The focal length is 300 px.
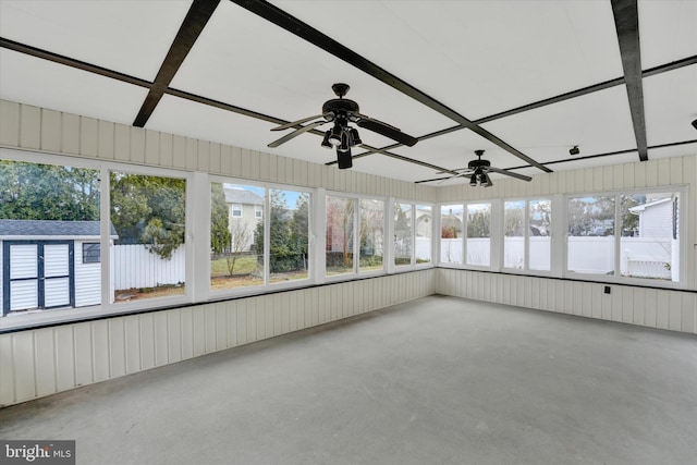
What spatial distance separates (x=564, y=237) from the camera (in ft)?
18.4

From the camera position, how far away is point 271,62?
205 cm

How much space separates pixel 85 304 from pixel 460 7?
3.96 meters

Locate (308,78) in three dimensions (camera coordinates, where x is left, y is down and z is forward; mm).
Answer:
(295, -1140, 2246)

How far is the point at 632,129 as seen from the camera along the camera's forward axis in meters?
3.32

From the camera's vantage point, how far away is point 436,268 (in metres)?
7.28

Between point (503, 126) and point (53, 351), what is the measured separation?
4911 mm

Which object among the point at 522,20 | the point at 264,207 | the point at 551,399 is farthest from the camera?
the point at 264,207

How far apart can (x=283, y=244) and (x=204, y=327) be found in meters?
1.52

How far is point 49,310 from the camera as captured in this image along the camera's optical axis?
2828 millimetres

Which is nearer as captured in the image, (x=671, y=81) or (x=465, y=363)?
(x=671, y=81)

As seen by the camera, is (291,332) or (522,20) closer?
(522,20)

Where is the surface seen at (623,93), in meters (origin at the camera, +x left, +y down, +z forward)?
(-2.25, -1.14, 2.48)

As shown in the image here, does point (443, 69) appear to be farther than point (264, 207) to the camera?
No

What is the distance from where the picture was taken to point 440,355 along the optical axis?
363 centimetres

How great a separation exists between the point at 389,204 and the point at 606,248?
3827 mm

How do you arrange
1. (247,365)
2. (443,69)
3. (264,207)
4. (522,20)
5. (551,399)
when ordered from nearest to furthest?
(522,20)
(443,69)
(551,399)
(247,365)
(264,207)

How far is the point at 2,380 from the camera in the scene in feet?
8.45

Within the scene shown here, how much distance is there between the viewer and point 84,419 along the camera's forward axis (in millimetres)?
2379

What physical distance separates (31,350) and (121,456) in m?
1.55

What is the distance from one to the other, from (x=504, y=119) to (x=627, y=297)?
4.16 meters

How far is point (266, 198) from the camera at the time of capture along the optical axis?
14.2 feet

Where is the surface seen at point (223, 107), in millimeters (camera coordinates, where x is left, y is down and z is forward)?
(1133, -1138, 2750)
